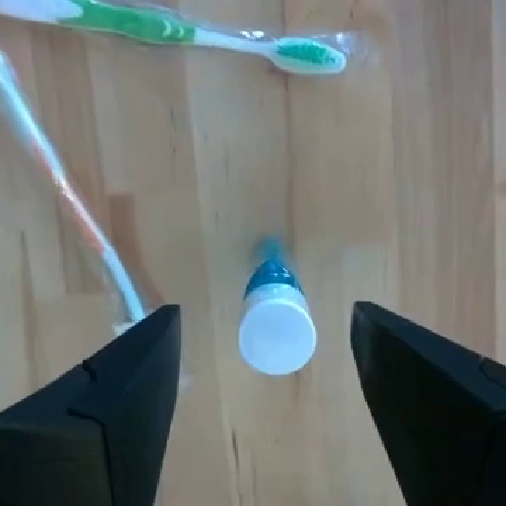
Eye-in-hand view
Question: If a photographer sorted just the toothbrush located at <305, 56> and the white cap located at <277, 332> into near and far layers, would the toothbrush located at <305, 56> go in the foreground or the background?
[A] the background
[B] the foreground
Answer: A

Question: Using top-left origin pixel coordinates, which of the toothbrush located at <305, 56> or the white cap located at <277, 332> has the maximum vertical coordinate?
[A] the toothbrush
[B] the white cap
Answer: B

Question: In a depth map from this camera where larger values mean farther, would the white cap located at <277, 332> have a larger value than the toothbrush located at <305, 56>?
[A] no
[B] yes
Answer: A

